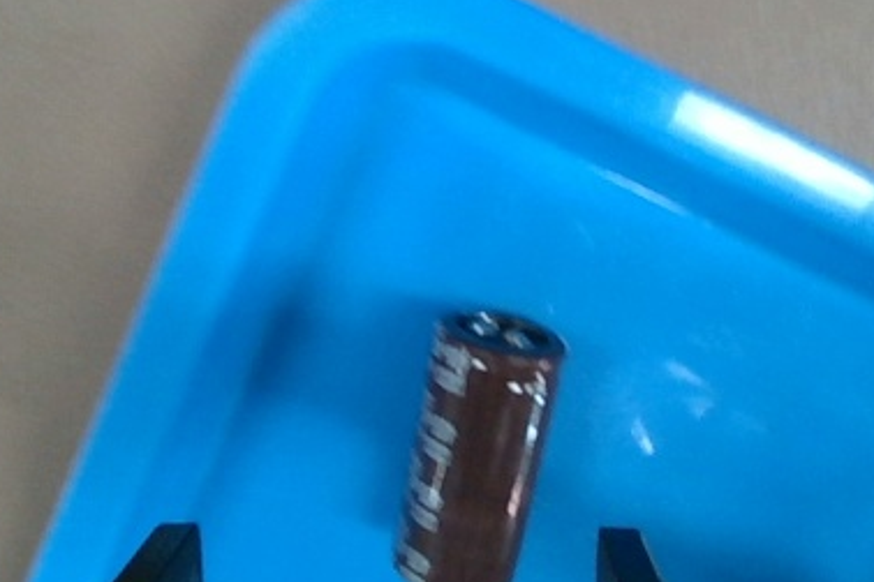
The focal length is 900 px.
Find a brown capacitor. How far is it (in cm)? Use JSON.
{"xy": [482, 453], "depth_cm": 19.3}
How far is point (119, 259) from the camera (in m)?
0.215
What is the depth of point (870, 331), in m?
0.218
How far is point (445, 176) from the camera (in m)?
0.208
